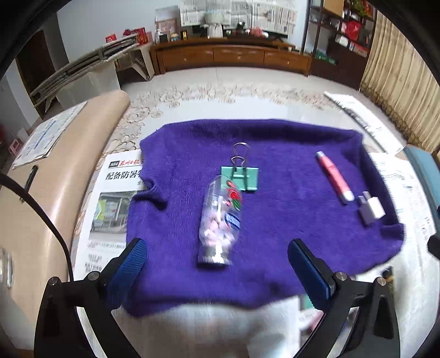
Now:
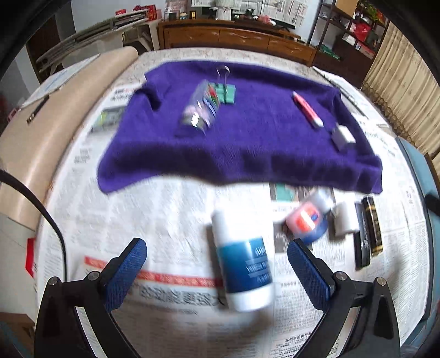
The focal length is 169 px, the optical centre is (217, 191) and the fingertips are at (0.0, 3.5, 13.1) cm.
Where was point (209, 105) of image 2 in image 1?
[231, 220]
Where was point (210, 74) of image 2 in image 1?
[221, 139]
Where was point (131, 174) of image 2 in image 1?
[158, 304]
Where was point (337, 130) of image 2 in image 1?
[366, 203]
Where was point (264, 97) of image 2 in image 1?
[288, 168]
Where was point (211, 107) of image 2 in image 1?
[234, 219]
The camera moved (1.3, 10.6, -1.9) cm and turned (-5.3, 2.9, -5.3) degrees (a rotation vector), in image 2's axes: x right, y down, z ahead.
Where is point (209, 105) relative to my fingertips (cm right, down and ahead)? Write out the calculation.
Match in image 1: (231, 220)
Lens distortion: too large to triangulate
Estimated depth ≈ 16.9 cm
Right of the camera ≈ -0.9 cm
Down from the camera ≈ -9.5 cm
Offset = (right, down, depth) - fingertips = (-0.9, -9.5, 16.9) - (0.0, 3.5, 13.1) = (-0.9, -13.0, 3.8) cm
Would the fingertips close on that exact spot? no
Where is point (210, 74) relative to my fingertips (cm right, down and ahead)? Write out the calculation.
Match in image 1: (221, 139)
Lens distortion: too large to triangulate
Estimated depth ≈ 23.8 cm
Right of the camera ≈ -1.1 cm
Down from the camera ≈ -20.0 cm
Offset = (right, down, depth) - fingertips = (-1.1, -20.0, 23.8) - (0.0, 3.5, 13.1) = (-1.1, -23.5, 10.7) cm
Would the fingertips close on that exact spot? no
